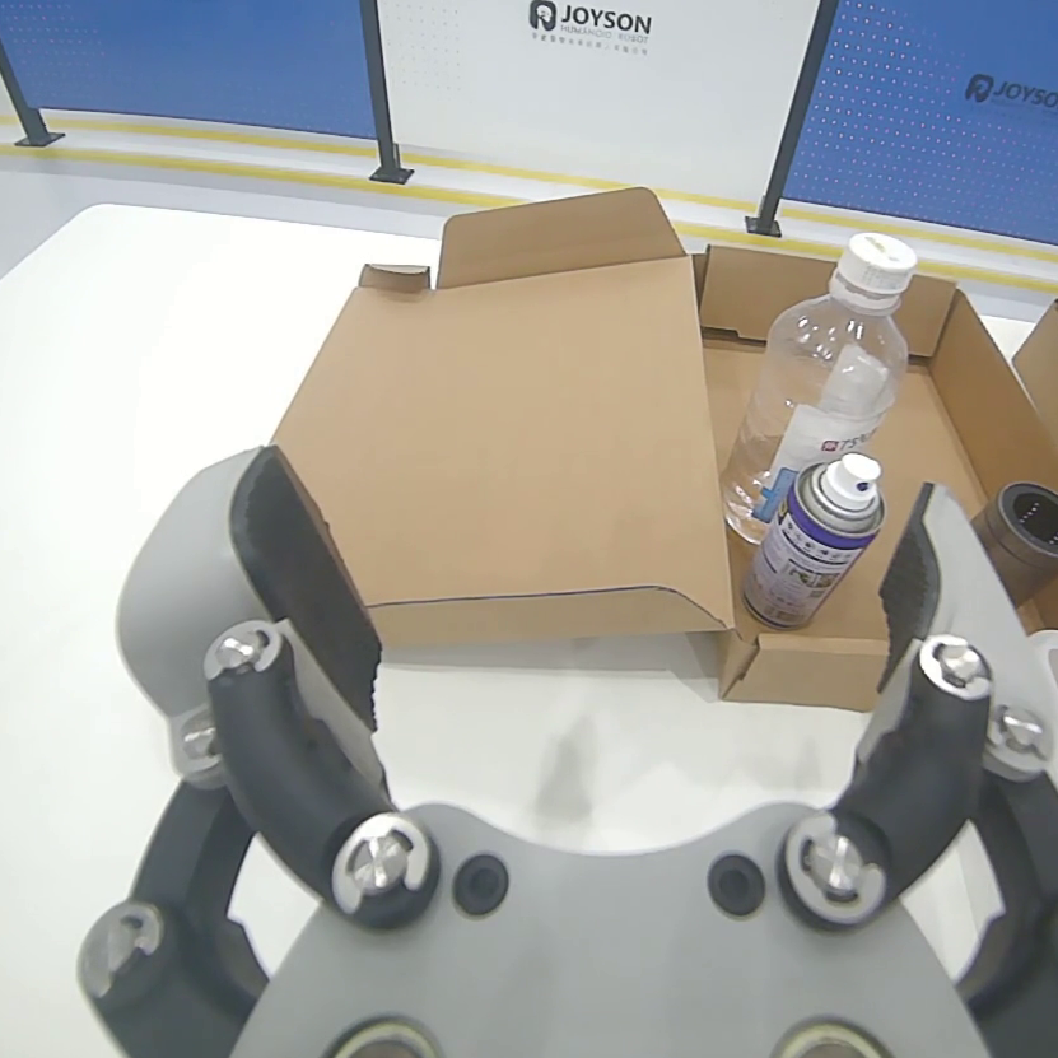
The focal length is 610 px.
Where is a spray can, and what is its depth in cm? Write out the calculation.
Pixel: (832, 513)
Edge pixels: (775, 518), (855, 560)
Size in pixels = sqrt((855 - 775)^2 + (560 - 518)^2) = 90 px
Real size: about 4.0 cm
Depth = focal length * real size / size in pixels = 610 * 4.0 / 90 = 27.1 cm
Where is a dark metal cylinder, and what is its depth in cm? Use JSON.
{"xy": [1030, 532], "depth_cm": 32.3}
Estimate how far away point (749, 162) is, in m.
2.227
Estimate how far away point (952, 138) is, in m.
2.100
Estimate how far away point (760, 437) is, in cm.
31.4
